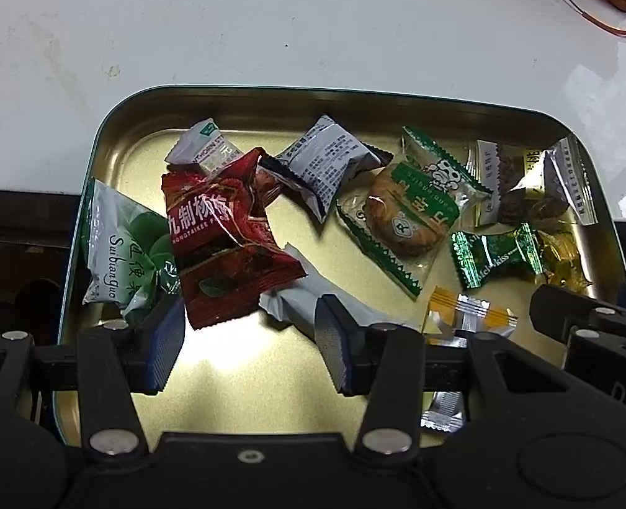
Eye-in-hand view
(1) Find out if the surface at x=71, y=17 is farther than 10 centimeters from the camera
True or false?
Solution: True.
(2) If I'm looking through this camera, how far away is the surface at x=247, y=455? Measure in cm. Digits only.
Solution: 6.2
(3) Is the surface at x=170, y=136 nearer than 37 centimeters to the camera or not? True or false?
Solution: True.
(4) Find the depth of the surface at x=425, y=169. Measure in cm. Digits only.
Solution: 25.2
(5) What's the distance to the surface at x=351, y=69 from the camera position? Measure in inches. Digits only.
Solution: 12.1
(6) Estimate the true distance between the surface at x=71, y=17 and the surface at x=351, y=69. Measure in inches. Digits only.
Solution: 8.9
